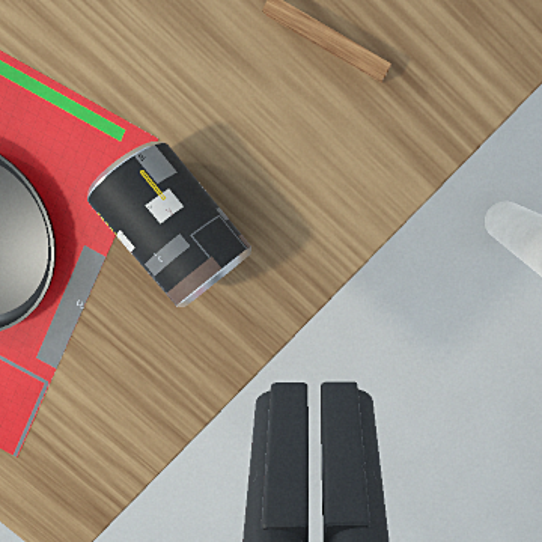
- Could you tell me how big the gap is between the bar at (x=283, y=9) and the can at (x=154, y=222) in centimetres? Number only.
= 12.0
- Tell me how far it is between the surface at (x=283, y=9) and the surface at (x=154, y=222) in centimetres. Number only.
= 18.1
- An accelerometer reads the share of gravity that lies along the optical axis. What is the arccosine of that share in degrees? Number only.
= 17
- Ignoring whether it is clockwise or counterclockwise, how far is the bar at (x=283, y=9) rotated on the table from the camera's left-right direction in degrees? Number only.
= 28
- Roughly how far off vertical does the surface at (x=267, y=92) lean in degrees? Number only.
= 90
